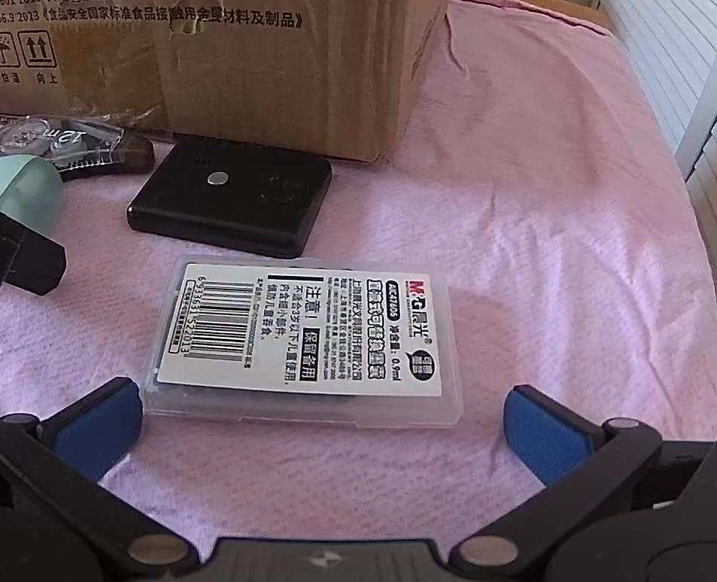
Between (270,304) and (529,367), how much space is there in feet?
0.266

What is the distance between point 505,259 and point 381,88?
2.99 inches

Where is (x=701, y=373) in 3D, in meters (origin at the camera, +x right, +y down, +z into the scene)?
(0.116, 0.029, 0.163)

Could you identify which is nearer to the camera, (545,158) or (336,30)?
(336,30)

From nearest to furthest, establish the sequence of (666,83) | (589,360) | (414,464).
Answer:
(414,464)
(589,360)
(666,83)

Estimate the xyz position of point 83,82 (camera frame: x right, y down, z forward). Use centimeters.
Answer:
(-12.2, -9.2, 21.5)

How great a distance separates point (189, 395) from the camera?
0.147 meters

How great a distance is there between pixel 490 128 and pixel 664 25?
719 mm

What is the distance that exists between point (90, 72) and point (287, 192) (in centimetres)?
10.7

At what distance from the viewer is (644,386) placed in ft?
0.525

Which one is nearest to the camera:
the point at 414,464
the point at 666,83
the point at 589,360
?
the point at 414,464

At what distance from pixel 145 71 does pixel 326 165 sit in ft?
0.281

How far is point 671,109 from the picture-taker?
70.0cm

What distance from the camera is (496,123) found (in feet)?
0.848

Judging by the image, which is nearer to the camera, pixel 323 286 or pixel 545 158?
pixel 323 286

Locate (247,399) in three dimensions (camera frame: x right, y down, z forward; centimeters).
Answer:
(-3.0, 2.9, 14.7)

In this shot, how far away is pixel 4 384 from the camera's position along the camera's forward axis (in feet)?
0.483

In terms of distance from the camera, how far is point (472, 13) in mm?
357

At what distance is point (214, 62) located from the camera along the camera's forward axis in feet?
0.648

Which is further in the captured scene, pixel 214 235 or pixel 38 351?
pixel 214 235

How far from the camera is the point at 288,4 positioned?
0.175m

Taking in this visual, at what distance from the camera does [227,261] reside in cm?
18.9

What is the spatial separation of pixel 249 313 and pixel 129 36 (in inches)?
4.99
